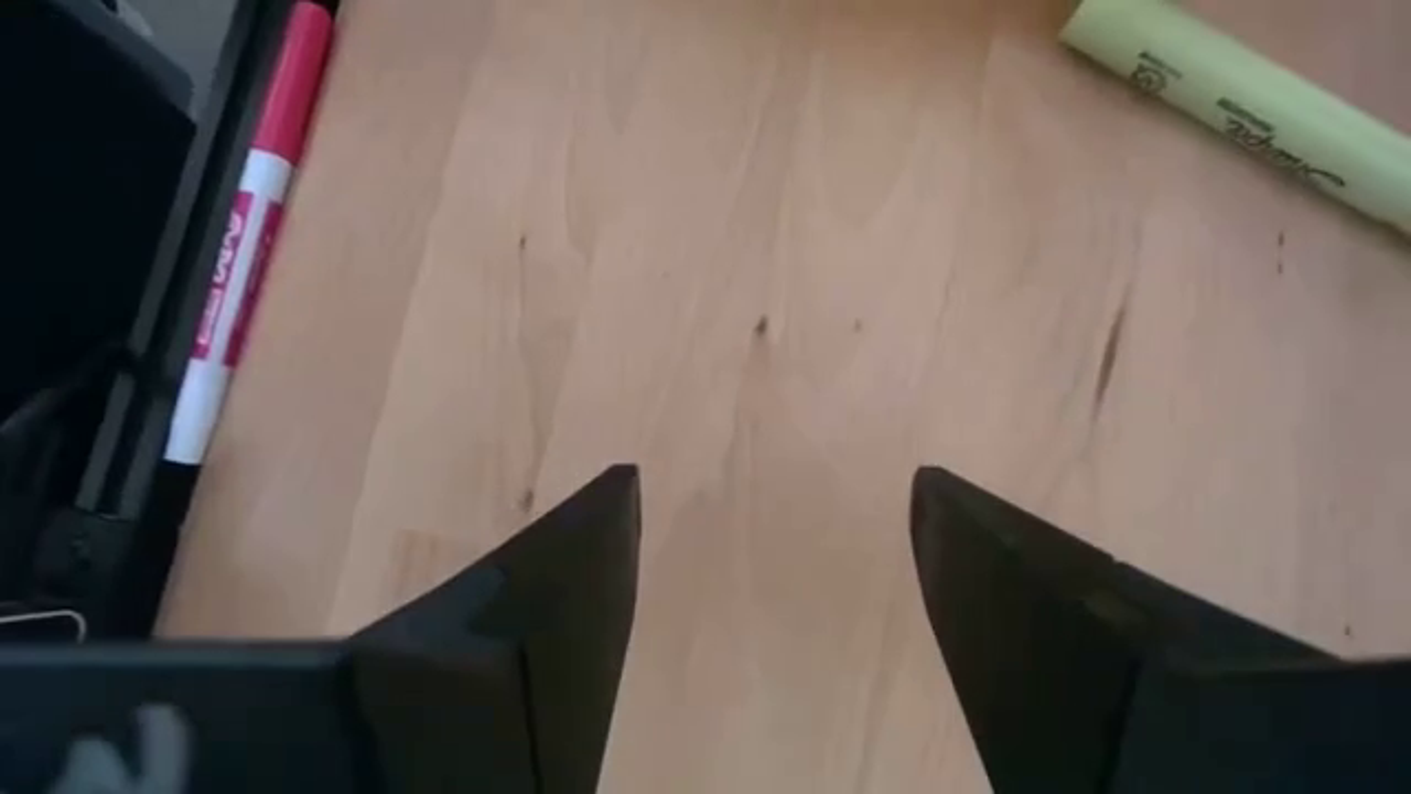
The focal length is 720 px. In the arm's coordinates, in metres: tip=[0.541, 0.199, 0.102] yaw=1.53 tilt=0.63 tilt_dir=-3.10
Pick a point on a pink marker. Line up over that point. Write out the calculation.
Pink marker: pixel (245, 243)
Where the gripper would land: (763, 551)
Offset right in the picture ≈ -0.144 m
Offset up in the picture ≈ 0.083 m
Picture right, in the arm's axes = (cos(yaw), sin(yaw)) = (cos(1.53), sin(1.53)) = (0.041, 0.999)
Picture up, in the arm's axes = (-sin(yaw), cos(yaw)) = (-0.999, 0.041)
Move = offset right · picture right + offset up · picture up = -0.144 · (0.041, 0.999) + 0.083 · (-0.999, 0.041) = (-0.089, -0.140) m
New position = tip + move = (0.541, 0.199) + (-0.089, -0.140) = (0.452, 0.059) m
Distance to move = √((-0.089)² + (-0.140)²) = 0.166 m
Already lined up (within 0.02 m)? 0.166 ≥ 0.02, so no
